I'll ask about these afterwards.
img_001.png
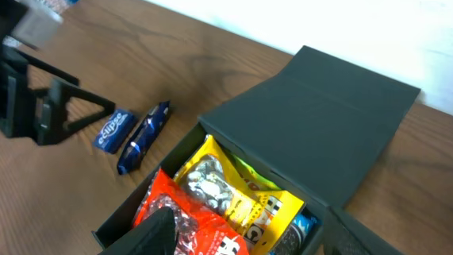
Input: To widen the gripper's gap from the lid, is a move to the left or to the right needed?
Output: left
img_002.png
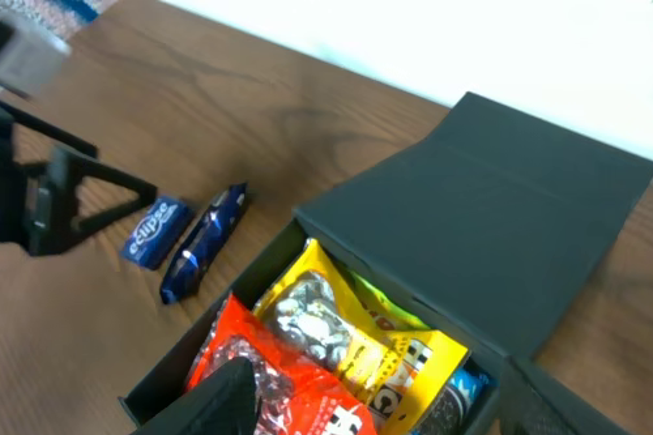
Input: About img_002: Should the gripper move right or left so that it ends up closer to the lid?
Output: right
